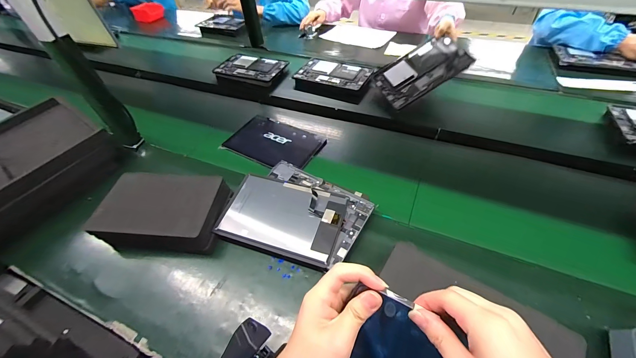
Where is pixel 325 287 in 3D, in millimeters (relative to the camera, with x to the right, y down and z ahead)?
(7, 101, 254)

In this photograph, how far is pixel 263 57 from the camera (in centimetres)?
108.6

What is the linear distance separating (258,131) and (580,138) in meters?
0.921

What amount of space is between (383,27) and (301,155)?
0.940 m

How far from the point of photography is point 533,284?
1.601 feet

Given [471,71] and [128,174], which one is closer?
[128,174]

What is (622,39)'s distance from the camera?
92.6 cm

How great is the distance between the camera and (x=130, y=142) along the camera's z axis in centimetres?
76.7

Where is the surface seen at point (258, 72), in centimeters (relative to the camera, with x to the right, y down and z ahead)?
(-22.2, -39.5, 100.7)

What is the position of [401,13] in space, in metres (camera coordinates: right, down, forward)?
(0.370, -0.731, 1.202)

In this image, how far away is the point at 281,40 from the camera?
4.526 feet

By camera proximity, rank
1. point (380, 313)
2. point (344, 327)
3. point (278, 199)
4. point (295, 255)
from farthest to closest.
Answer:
1. point (278, 199)
2. point (295, 255)
3. point (380, 313)
4. point (344, 327)

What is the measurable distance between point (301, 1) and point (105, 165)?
1139 millimetres

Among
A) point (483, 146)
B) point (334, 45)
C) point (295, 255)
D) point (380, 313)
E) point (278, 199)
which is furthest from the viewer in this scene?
point (334, 45)

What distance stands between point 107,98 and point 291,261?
23.46 inches

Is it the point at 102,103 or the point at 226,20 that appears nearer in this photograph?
the point at 102,103

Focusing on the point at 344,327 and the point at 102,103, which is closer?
the point at 344,327

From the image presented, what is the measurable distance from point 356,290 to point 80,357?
57.9 centimetres

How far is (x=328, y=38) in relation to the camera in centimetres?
133.0

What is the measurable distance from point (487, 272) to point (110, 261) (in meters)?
0.762

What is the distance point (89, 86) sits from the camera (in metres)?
0.618

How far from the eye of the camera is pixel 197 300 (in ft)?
1.666

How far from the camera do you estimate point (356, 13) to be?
1.367 m
